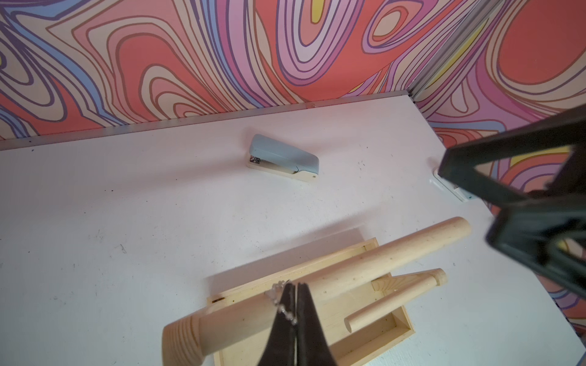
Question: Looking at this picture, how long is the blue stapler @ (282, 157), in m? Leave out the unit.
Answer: 0.144

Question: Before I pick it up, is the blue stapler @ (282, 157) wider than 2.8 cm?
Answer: yes

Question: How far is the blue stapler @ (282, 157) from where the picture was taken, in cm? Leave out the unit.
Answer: 39.4

